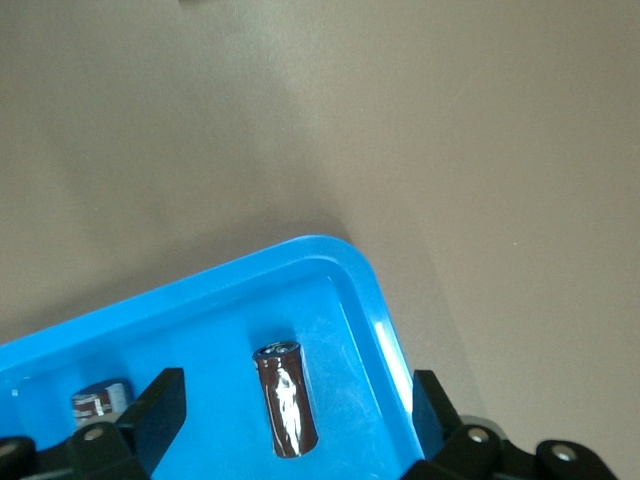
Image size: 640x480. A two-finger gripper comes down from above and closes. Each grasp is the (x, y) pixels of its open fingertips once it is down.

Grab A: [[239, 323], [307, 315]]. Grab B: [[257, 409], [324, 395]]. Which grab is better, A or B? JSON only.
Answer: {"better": "B", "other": "misses"}

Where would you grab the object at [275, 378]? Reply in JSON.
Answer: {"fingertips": [[251, 398], [326, 384]]}

